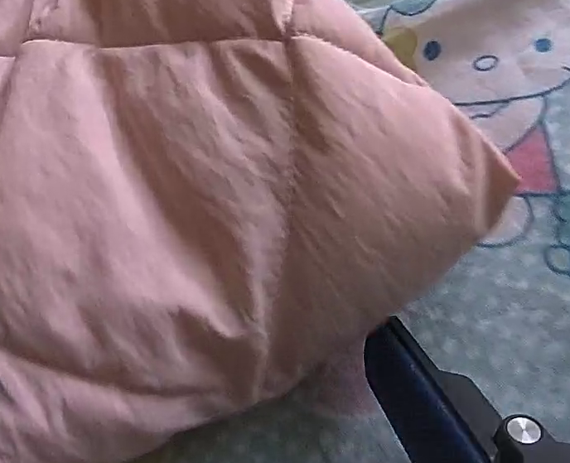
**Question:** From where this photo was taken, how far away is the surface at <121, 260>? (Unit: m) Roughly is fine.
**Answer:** 0.09 meters

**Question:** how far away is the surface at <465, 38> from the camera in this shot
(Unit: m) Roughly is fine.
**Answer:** 0.15 meters

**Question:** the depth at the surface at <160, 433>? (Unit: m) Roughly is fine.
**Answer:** 0.10 meters

